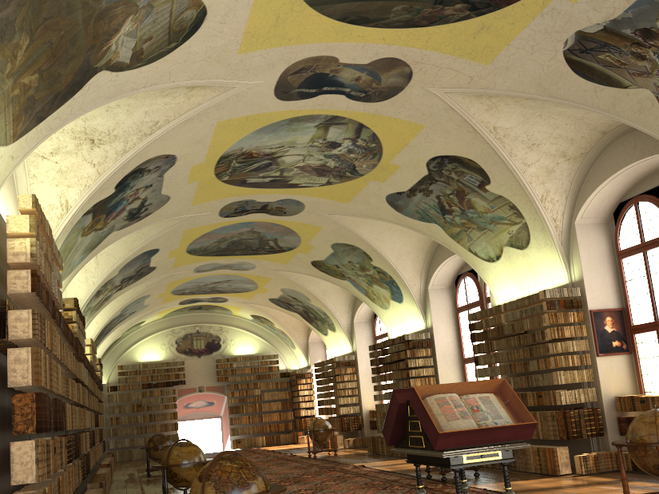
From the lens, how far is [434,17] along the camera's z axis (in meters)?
10.9

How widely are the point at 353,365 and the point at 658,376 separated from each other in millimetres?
16634

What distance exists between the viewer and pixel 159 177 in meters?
14.8

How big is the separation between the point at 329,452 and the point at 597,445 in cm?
1309

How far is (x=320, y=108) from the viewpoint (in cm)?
1388

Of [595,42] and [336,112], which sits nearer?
[595,42]

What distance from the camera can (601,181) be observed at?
48.2 ft

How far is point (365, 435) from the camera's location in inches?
1150

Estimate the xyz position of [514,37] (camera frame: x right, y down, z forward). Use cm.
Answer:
(288, -326, 1125)

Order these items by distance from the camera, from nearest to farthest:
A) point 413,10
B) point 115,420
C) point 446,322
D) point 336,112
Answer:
point 413,10 < point 336,112 < point 446,322 < point 115,420

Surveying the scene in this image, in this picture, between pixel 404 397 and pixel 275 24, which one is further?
pixel 275 24

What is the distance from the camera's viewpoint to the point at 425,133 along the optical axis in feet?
48.5

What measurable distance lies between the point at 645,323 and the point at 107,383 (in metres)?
28.6

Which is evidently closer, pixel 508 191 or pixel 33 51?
pixel 33 51

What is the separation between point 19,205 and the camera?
28.8 ft

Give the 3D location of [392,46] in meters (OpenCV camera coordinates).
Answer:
(1.02, -3.25, 11.73)

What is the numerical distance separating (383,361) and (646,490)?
13263mm

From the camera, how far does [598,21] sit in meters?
10.5

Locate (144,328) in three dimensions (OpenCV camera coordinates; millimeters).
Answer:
(-9889, 4347, 37442)

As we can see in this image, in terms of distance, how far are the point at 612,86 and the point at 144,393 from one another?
29807mm

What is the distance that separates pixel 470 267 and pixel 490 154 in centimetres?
781

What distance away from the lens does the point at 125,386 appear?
117 ft

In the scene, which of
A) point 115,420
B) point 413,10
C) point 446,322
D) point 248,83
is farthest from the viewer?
point 115,420
